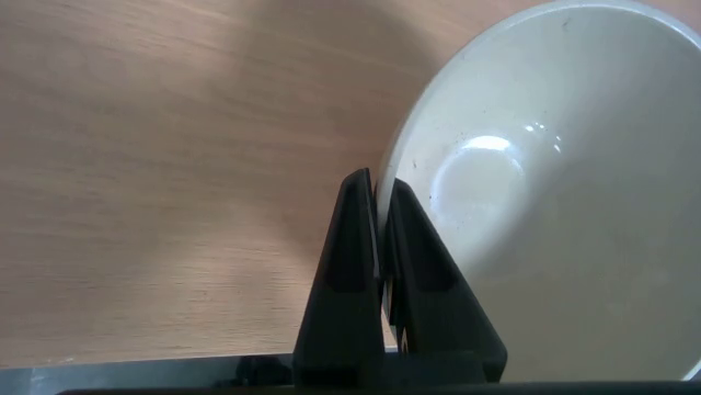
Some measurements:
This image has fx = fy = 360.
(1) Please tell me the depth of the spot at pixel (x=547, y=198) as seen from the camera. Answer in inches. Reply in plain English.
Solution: The depth of the spot at pixel (x=547, y=198) is 7.3 inches.
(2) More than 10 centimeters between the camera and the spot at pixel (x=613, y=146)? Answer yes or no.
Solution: Yes.
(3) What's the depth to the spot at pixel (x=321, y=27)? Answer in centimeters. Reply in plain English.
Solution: The z-distance from the camera to the spot at pixel (x=321, y=27) is 16.6 centimeters.
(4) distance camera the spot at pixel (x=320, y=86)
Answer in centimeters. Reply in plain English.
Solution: The camera is separated from the spot at pixel (x=320, y=86) by 15.8 centimeters.
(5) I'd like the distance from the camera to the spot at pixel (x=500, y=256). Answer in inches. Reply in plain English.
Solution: The spot at pixel (x=500, y=256) is at a depth of 7.3 inches.
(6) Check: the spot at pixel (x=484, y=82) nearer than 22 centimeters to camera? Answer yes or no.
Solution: Yes.
